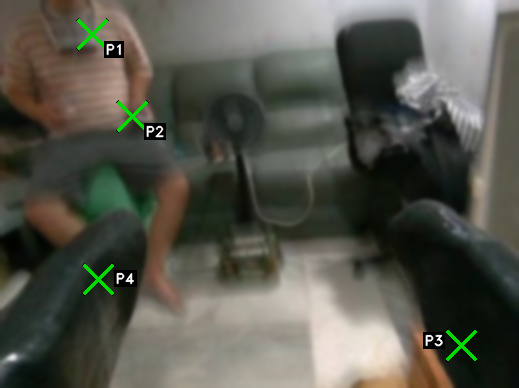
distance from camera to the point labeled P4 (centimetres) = 7
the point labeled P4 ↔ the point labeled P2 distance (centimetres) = 137
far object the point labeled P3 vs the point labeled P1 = point labeled P1
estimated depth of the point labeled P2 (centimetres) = 134
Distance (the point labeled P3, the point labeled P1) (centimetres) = 135
